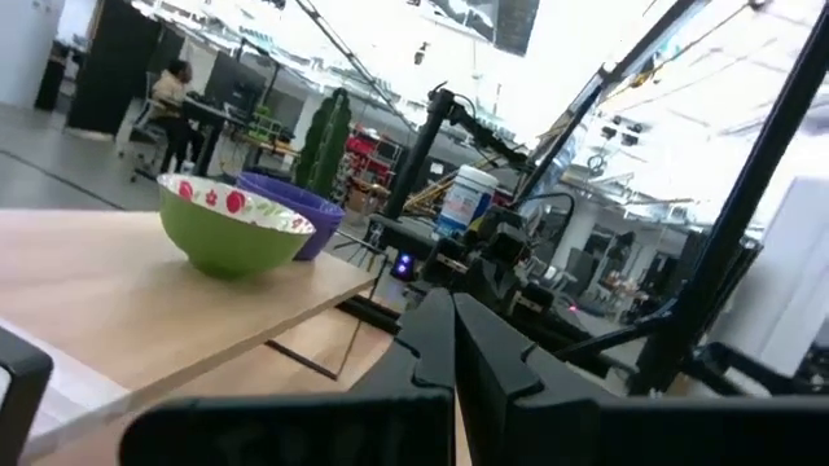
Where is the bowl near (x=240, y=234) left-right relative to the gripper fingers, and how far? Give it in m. About 0.137 m to the left.
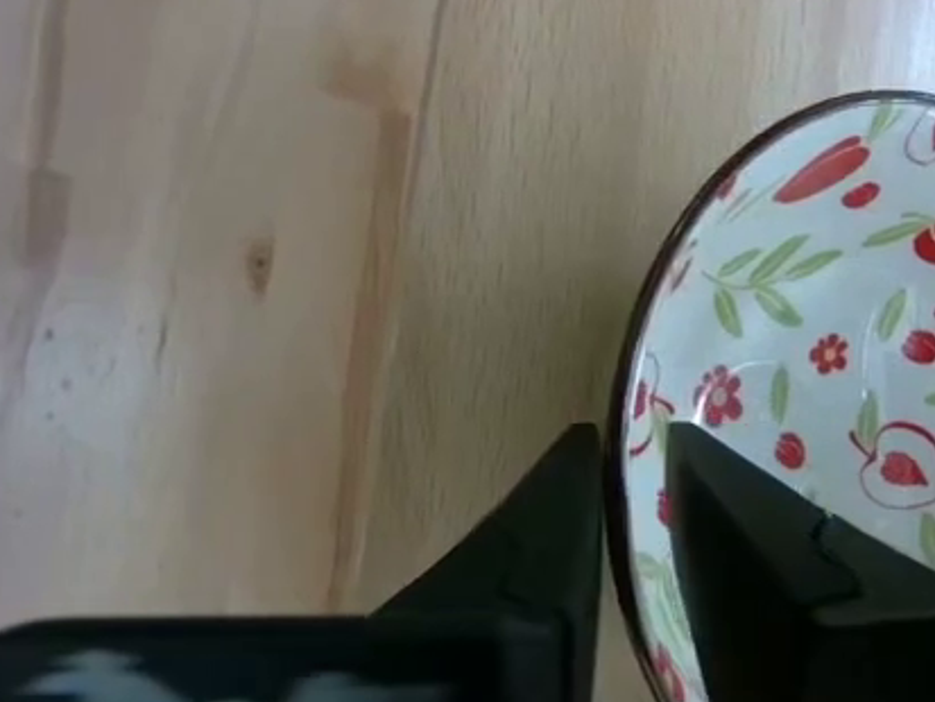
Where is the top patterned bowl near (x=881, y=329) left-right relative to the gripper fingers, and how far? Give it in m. About 0.048 m to the right.
